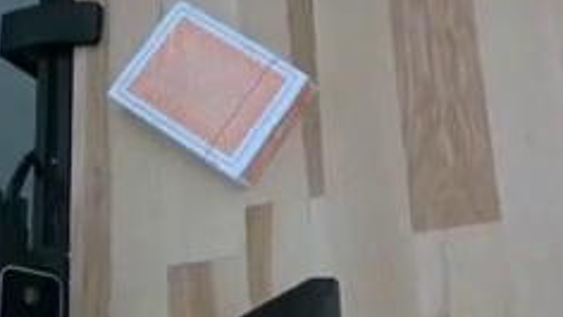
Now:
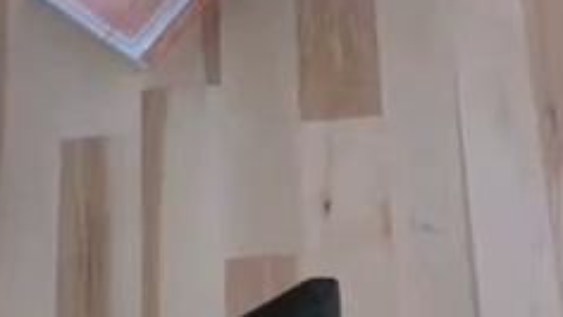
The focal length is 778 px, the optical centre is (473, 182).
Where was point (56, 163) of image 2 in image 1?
[164, 291]
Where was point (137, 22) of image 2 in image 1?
[236, 136]
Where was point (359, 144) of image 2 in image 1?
[477, 254]
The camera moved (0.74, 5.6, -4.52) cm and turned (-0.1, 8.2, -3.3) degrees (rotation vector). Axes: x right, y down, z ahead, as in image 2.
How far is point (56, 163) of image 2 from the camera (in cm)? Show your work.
Same point in image 1: (164, 291)
Lens distortion: small
Corrected for the turn = (164, 291) rotated by (0.1, -8.2, 3.3) degrees = (20, 275)
Parallax in y = 275 - 163 = 112 px
Pixels from centre = 275 - 182 = 93 px
Depth = (focal length * move down - pixels from centre * move ahead) / parallax = (778 * 5.6 - 93 * (-4.52)) / 112 = (4356.8 - (-420.36)) / 112 = 4777.16 / 112 = 42.7 cm
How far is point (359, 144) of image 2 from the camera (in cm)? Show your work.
Same point in image 1: (477, 254)
Lens distortion: small
Corrected for the turn = (477, 254) rotated by (0.1, -8.2, 3.3) degrees = (361, 250)
Parallax in y = 250 - 144 = 106 px
Pixels from centre = 250 - 182 = 68 px
Depth = (focal length * move down - pixels from centre * move ahead) / parallax = (778 * 5.6 - 68 * (-4.52)) / 106 = (4356.8 - (-307.36)) / 106 = 4664.16 / 106 = 44.0 cm
